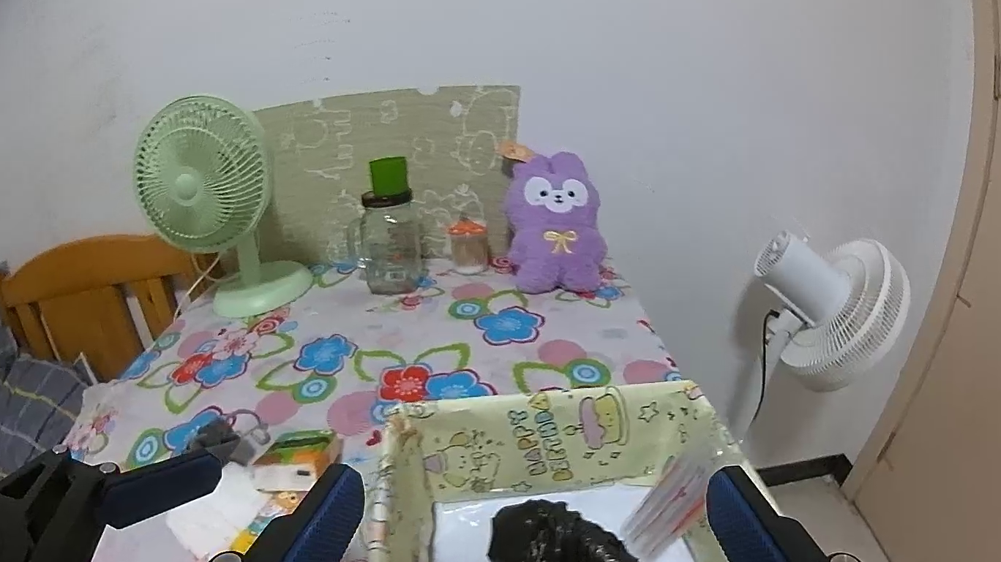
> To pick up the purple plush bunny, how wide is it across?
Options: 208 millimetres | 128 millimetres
128 millimetres
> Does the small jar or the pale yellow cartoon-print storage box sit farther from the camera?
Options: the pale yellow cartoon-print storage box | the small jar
the small jar
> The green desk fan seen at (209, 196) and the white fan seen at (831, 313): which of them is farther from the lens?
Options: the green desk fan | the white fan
the white fan
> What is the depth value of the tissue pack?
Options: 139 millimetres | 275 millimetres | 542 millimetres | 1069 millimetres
275 millimetres
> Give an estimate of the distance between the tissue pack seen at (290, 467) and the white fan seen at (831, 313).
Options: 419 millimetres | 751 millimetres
751 millimetres
